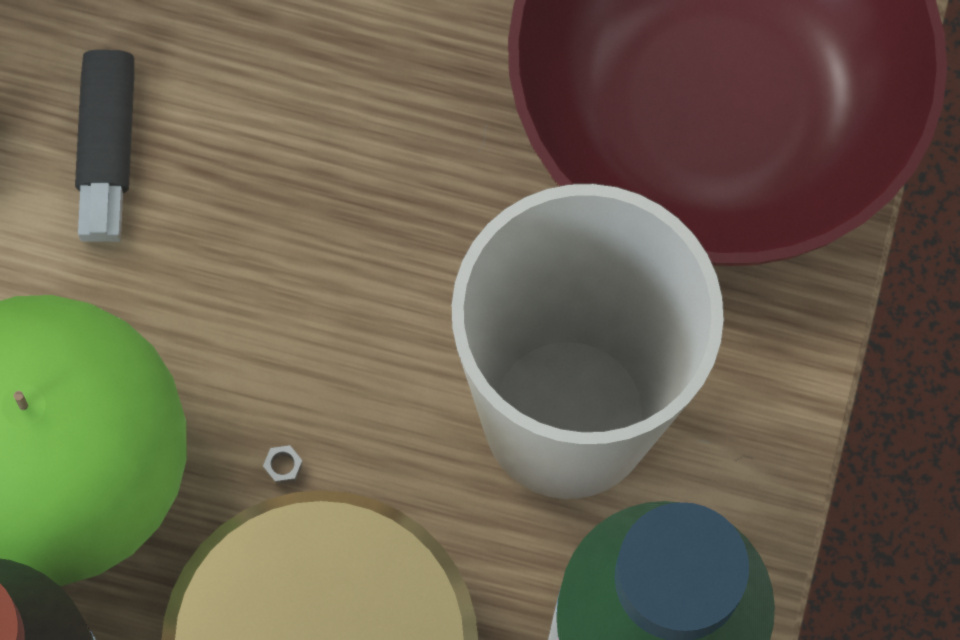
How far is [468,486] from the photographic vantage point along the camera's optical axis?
0.843 metres

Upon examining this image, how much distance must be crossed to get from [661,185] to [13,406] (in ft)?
0.679

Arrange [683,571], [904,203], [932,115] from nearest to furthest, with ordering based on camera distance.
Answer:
[683,571] → [932,115] → [904,203]

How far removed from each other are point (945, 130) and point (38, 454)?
37.33 inches

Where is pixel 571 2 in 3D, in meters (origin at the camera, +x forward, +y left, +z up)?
(0.870, -0.027, 0.093)

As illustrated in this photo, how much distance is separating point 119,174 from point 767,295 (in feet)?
0.624

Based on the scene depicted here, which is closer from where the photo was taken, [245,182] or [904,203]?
[245,182]

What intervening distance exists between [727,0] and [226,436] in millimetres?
197

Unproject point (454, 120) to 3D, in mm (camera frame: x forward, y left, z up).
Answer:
(875, 7, 59)

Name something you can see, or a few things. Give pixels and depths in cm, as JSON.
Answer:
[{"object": "bowl", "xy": [734, 109], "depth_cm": 87.4}, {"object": "bottle", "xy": [665, 579], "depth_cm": 68.0}]

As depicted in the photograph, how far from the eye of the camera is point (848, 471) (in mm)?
1575

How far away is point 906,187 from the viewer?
1.622 m

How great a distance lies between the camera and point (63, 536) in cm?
77.7

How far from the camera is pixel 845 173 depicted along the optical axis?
0.861 m

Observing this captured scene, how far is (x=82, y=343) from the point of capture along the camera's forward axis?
78.3 centimetres

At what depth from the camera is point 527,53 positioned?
33.62 inches

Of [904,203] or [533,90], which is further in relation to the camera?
[904,203]

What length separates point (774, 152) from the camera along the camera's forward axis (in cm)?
87.0
